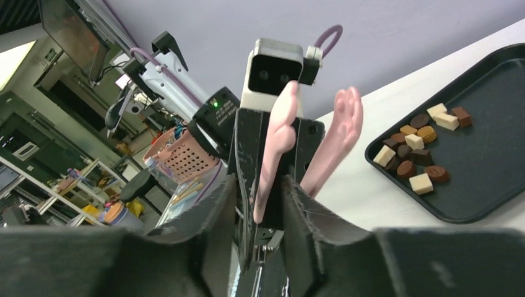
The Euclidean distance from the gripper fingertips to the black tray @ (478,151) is 42 centimetres.
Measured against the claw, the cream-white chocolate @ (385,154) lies right.
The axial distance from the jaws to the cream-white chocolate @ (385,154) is 21 centimetres.
